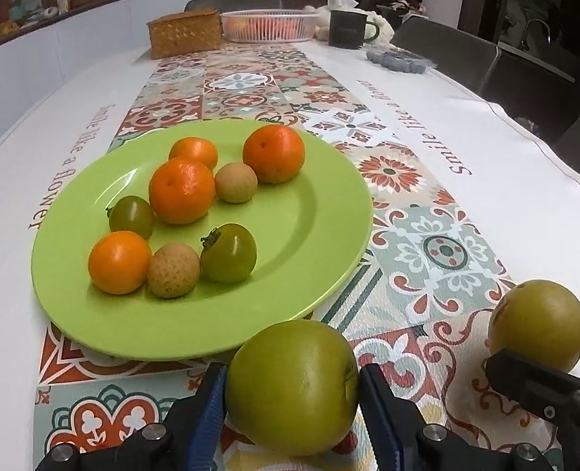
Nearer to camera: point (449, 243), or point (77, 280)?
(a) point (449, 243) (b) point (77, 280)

b

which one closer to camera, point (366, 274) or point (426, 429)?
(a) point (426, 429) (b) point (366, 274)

a

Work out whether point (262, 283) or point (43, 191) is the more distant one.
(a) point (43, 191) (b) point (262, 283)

a

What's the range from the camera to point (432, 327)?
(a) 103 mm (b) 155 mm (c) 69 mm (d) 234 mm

b

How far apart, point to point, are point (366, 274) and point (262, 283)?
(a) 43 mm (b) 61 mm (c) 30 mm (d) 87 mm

b

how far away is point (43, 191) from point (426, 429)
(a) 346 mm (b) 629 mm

a

